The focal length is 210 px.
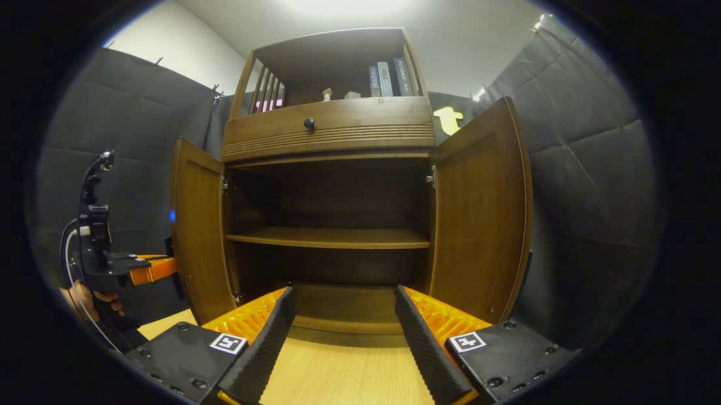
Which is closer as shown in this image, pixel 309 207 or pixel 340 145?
pixel 340 145

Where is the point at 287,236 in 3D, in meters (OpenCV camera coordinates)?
(-0.187, 0.100, 0.508)

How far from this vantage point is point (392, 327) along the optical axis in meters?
0.45

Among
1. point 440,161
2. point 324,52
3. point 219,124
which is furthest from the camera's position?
point 219,124

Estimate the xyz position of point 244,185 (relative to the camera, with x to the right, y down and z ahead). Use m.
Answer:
(-0.345, -0.060, 0.554)

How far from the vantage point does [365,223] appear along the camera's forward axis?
75.9 centimetres

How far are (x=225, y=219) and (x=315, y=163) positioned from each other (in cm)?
29.0

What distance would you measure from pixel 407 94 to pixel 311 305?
2.671ft

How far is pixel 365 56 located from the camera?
25.43 inches

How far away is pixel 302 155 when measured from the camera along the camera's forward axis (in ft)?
1.47

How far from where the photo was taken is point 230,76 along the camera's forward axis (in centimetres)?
124.0

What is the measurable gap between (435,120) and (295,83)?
0.91 m

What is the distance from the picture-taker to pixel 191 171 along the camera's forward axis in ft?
1.04

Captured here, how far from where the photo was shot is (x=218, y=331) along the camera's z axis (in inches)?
2.63

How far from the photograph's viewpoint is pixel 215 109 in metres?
0.99

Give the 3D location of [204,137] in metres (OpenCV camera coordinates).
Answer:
(-0.957, -0.468, 0.968)

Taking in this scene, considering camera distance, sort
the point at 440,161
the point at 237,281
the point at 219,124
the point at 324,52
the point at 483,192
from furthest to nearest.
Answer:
the point at 219,124 → the point at 324,52 → the point at 237,281 → the point at 440,161 → the point at 483,192

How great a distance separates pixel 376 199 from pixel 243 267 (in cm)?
52.1

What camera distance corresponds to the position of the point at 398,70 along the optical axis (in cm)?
57.2

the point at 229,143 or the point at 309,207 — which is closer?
the point at 229,143

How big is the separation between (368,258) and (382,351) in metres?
0.42

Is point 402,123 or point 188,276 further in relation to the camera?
point 402,123

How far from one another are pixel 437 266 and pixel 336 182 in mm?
499
